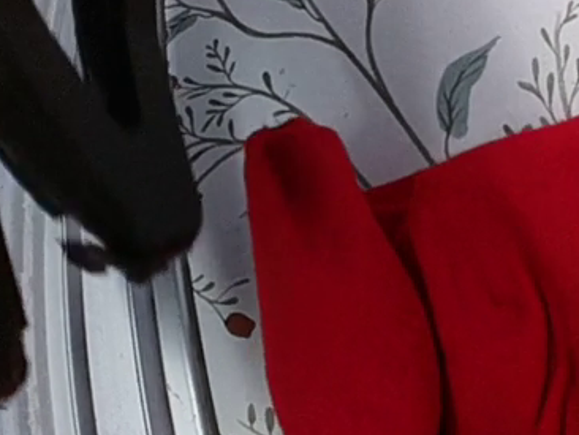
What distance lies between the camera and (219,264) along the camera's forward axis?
5.40 inches

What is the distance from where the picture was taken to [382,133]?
0.412 feet

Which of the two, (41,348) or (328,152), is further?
(41,348)

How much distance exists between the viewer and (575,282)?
8.5 cm

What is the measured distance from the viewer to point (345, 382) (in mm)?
87

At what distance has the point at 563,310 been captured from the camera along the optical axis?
3.33 inches

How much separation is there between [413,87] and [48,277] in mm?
131

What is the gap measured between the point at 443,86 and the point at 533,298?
57 mm

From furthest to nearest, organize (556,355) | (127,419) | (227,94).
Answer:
(227,94)
(127,419)
(556,355)

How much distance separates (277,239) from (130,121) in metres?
0.043

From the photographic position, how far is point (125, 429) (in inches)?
5.34

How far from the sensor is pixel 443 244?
0.098 meters

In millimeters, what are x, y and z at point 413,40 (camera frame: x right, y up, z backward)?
(31, 45, -130)

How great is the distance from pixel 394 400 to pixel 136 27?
7.0 cm

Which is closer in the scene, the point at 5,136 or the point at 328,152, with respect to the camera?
the point at 5,136

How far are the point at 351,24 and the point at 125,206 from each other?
10.6cm

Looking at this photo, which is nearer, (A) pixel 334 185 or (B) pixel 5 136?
(B) pixel 5 136

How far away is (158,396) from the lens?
0.134m

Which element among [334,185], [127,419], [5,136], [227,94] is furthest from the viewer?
[227,94]

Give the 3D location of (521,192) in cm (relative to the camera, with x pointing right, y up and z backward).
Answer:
(4.4, 0.5, -9.5)

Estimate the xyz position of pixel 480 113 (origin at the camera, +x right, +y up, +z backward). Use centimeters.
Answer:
(4.3, 2.4, -11.5)

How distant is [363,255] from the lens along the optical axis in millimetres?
97
